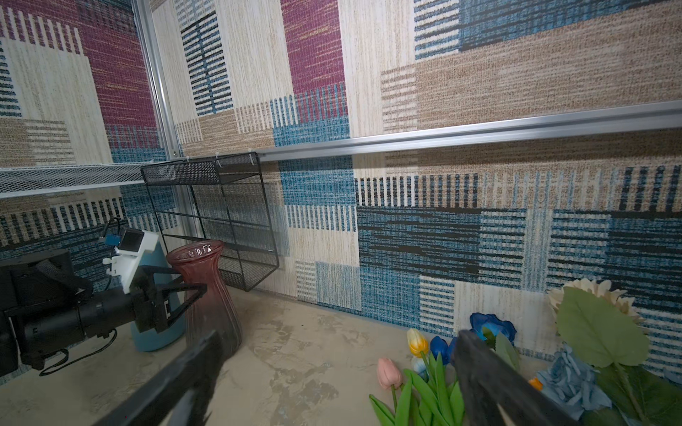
The point at (495, 223) and the point at (588, 128): which is further from the camera? -> The point at (495, 223).
Which is farther out, the point at (559, 262) or the point at (616, 86)? -> The point at (559, 262).
Distance of the point at (455, 110) from camera < 30 centimeters? (yes/no) -> No.
